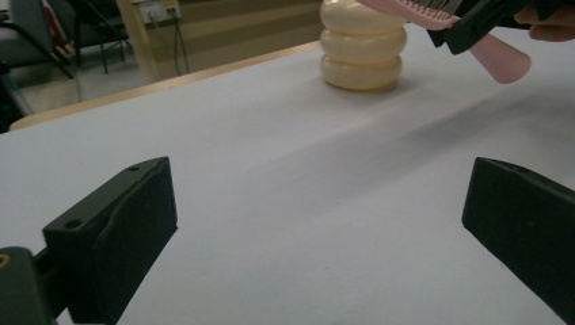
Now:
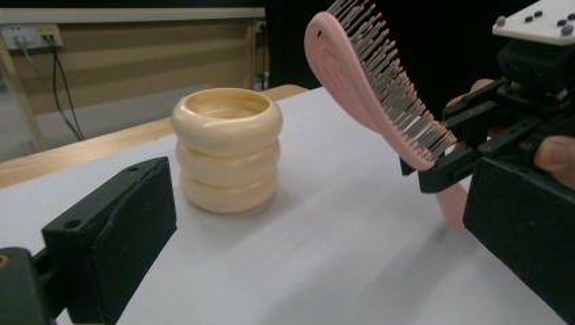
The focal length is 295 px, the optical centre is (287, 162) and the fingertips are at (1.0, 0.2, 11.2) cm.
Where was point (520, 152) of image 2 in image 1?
out of view
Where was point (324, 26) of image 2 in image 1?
out of view
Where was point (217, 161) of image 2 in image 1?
[357, 40]
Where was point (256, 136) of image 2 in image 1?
[390, 16]
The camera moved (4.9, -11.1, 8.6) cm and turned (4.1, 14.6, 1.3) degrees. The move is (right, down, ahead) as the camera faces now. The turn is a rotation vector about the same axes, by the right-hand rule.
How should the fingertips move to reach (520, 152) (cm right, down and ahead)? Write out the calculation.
In image 1: out of view, so can't triangulate
Estimated depth ≈ 19.7 cm
Right of the camera = (x - centre x) * depth / focal length = (520 - 287) * 19.7 / 295 = 15.6 cm
Down from the camera = (y - centre y) * depth / focal length = (152 - 162) * 19.7 / 295 = -0.7 cm
Offset = (right, down, depth) - fingertips = (15.6, -0.7, 19.7) - (1.0, 0.2, 11.2) = (14.6, -0.9, 8.5) cm
Would the fingertips close on that exact spot? no
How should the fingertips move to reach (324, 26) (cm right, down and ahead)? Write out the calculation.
In image 1: out of view, so can't triangulate
Estimated depth ≈ 14.7 cm
Right of the camera = (x - centre x) * depth / focal length = (324 - 287) * 14.7 / 295 = 1.8 cm
Down from the camera = (y - centre y) * depth / focal length = (26 - 162) * 14.7 / 295 = -6.8 cm
Offset = (right, down, depth) - fingertips = (1.8, -6.8, 14.7) - (1.0, 0.2, 11.2) = (0.8, -7.0, 3.5) cm
Would the fingertips close on that exact spot? no
